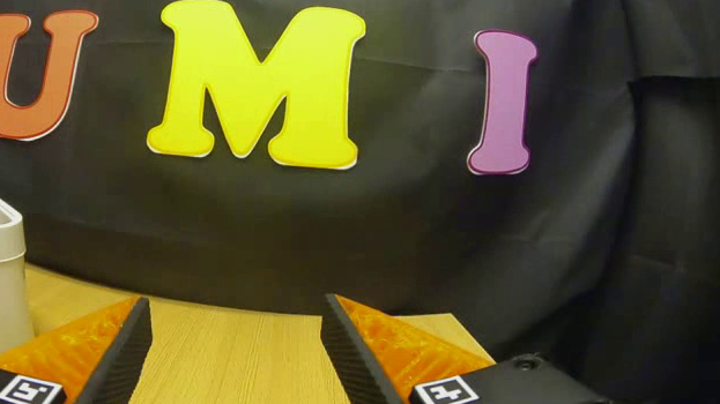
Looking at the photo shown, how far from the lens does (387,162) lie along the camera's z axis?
658 mm

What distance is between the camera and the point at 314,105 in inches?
24.13

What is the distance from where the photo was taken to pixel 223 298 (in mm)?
679

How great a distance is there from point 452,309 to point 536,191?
33.1 centimetres

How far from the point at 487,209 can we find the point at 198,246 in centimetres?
56.1

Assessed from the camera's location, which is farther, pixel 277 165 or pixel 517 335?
pixel 517 335

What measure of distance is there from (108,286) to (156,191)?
281 mm

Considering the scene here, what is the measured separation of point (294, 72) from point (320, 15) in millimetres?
134

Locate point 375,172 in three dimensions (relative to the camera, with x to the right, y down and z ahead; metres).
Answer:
(0.027, -0.058, 0.657)

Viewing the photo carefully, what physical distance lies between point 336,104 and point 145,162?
0.366 meters

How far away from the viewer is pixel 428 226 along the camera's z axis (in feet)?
2.315

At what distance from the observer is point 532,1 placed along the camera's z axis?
0.658 metres

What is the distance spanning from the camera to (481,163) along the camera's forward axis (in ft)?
2.270

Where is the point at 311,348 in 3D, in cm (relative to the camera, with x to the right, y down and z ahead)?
(-6.7, 30.2, 62.6)

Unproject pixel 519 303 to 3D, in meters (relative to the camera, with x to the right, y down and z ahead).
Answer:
(0.394, 0.278, 0.799)

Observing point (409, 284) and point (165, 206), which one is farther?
point (409, 284)

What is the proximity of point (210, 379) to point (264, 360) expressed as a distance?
103 millimetres

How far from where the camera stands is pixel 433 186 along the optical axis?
0.685m

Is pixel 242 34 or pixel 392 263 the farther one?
pixel 392 263

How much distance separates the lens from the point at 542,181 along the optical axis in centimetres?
73.0

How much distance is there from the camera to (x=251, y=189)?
2.038 ft
